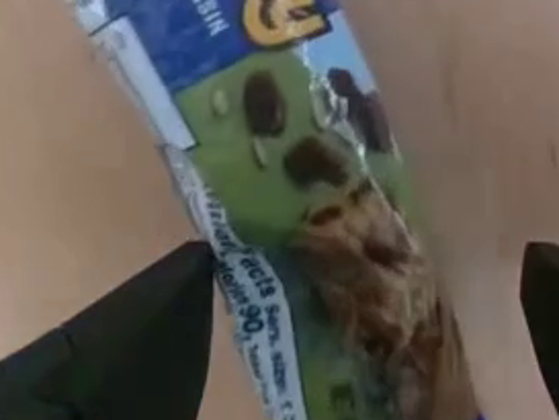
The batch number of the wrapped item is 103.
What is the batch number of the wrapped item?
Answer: The batch number of the wrapped item is 103.
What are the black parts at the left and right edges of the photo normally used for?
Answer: They are gripper fingers, used for grasping and holding objects.
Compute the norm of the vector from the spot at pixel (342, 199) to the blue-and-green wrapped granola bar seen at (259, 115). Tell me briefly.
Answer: It's about 1.6 cm.
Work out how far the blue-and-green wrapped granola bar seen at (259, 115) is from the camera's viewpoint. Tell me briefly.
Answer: 8.7 cm or so.
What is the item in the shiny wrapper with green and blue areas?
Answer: It is a packaged snack bar.
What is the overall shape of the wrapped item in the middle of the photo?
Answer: It is long and narrow, roughly like a rectangular strip.
